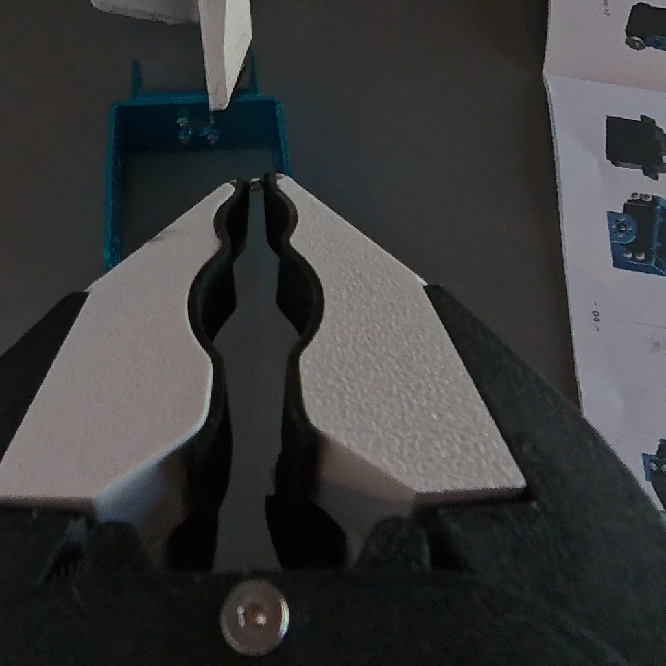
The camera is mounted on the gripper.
does the silver screw at (x=256, y=637) sit further than 10 centimetres away from the lens
Answer yes or no.
No
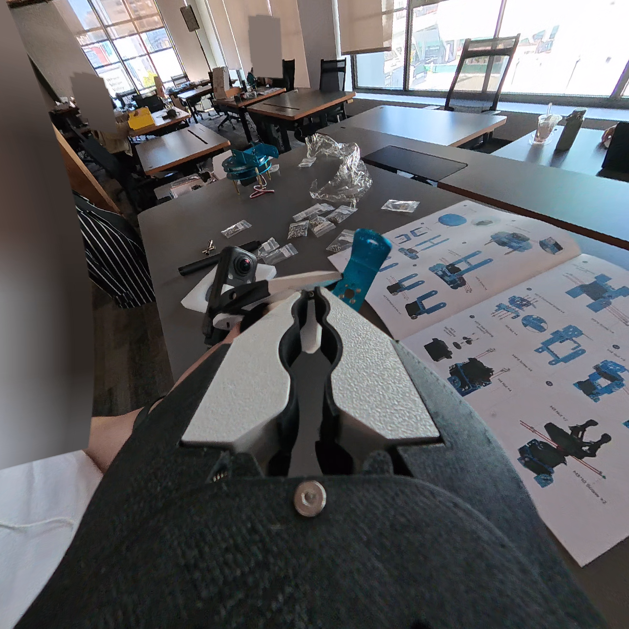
does the counter at (x=211, y=218) sit further than 100 centimetres away from the lens
Answer yes or no.
No
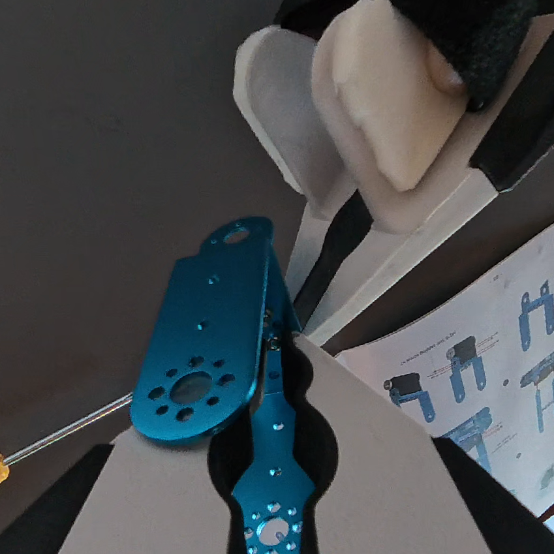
does the printed instruction sheet at (x=529, y=371) sit further than 26 centimetres away from the lens
Answer yes or no.
Yes
